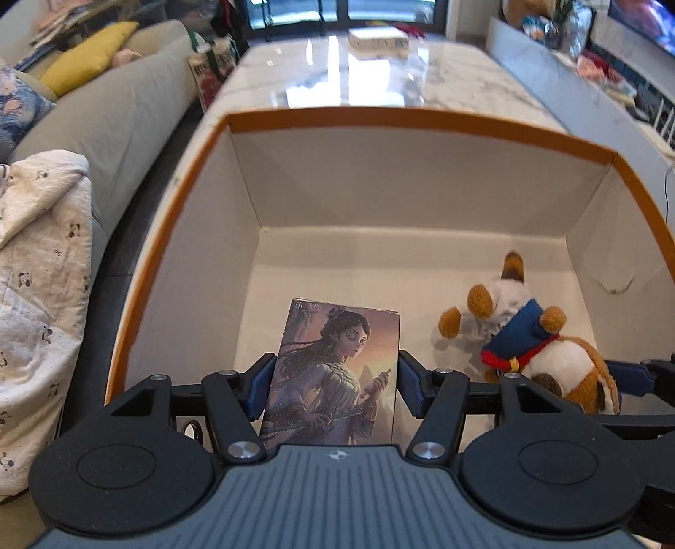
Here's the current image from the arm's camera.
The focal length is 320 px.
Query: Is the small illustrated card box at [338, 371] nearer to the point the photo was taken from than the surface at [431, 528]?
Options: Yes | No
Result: No
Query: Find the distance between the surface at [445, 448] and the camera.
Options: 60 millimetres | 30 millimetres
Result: 60 millimetres
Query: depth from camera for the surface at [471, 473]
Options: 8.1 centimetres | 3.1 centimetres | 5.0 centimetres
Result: 5.0 centimetres
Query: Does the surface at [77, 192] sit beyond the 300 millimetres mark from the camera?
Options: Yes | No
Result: Yes
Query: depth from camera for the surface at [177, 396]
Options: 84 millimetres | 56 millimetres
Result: 84 millimetres
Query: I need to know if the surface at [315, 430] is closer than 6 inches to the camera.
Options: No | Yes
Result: Yes
